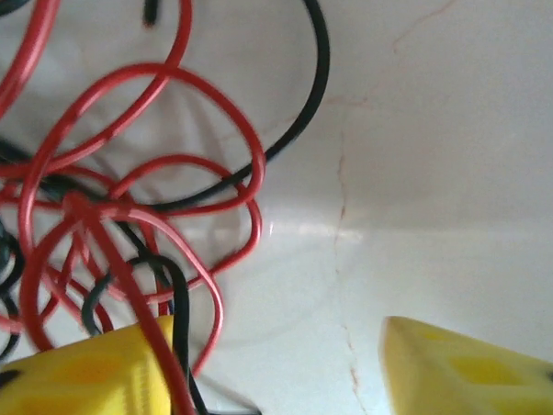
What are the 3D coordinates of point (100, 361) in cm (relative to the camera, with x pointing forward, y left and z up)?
(7.2, 3.5, -3.1)

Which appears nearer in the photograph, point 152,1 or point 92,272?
point 152,1

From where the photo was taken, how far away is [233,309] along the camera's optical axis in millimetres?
133

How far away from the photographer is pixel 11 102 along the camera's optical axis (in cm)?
10.1

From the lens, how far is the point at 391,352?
0.090 metres

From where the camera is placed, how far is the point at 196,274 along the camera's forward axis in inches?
4.96

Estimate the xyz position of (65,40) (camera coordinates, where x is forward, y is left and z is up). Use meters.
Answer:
(0.097, 0.057, 0.045)

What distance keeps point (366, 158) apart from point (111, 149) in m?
0.077

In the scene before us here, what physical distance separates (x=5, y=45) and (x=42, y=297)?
0.275 ft

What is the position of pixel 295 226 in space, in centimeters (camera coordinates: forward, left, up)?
(11.8, -0.6, -0.6)

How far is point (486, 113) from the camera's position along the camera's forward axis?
0.102m

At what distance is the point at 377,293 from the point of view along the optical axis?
0.129 m

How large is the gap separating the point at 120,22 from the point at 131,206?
0.165 feet

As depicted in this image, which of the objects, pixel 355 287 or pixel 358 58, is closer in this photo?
pixel 358 58

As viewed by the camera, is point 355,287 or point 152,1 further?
point 355,287

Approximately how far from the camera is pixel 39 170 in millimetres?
99

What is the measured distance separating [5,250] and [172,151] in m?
0.062

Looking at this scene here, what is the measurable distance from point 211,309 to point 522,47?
0.127 metres

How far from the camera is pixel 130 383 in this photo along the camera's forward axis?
0.214 feet

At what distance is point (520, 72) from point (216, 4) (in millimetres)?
85

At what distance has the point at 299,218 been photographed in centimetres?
11.7
